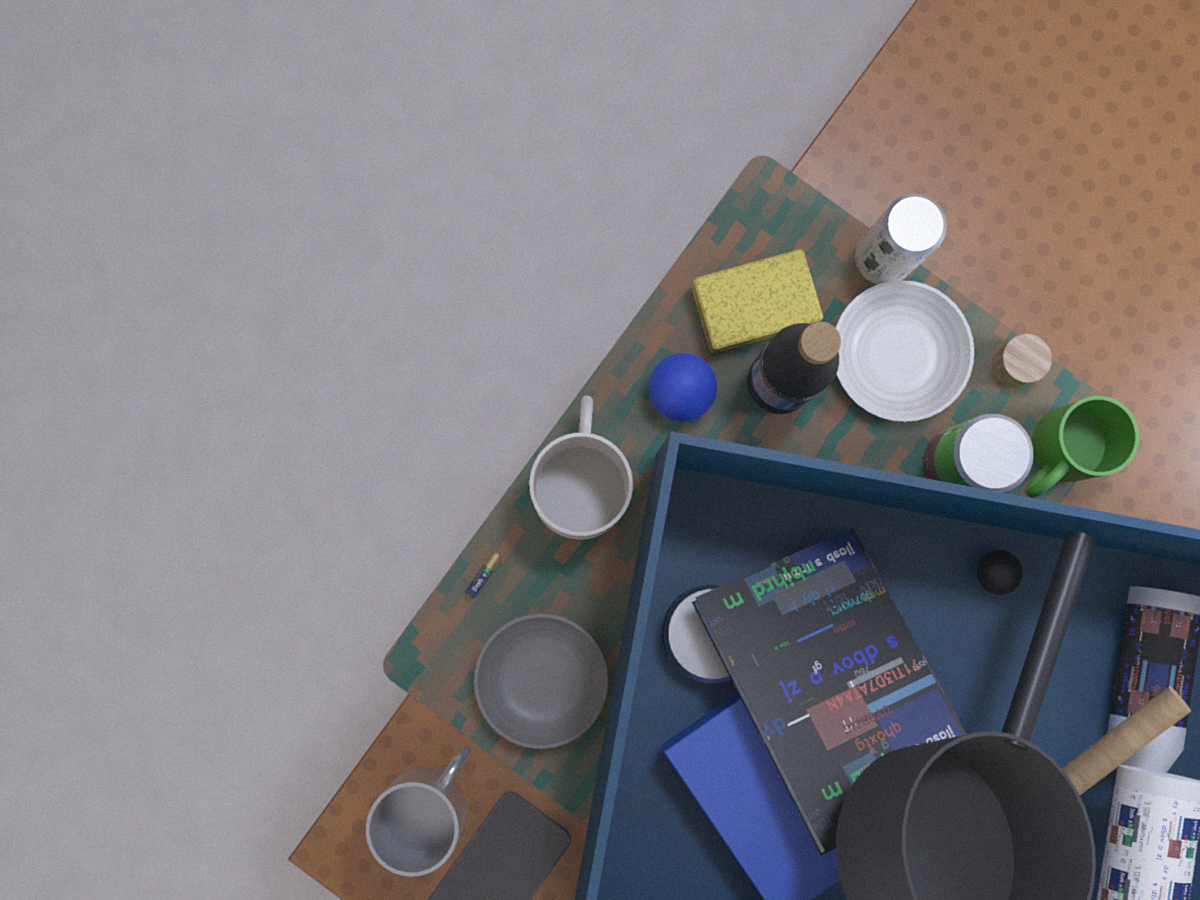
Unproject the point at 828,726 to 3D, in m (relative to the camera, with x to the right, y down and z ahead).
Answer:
(0.187, 0.227, 1.285)

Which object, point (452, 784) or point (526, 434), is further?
point (526, 434)

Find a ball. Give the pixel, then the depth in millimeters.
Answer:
(999,572), 1360 millimeters

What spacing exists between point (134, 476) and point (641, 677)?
3.797ft

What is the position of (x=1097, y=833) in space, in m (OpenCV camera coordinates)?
(0.438, 0.338, 1.381)

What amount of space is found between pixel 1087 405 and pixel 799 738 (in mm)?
395

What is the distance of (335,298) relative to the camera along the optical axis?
2309 mm

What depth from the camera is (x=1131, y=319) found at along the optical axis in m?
1.425

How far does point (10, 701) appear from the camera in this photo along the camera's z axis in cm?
224.9

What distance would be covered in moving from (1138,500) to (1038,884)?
379 millimetres

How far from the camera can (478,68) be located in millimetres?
2344

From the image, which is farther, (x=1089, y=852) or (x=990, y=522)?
(x=990, y=522)

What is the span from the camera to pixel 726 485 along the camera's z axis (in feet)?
4.596

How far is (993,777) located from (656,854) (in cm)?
30.6

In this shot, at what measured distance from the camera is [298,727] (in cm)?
225.4

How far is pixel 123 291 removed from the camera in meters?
2.304

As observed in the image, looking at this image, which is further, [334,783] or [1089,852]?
[334,783]

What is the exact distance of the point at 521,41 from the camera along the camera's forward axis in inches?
92.46
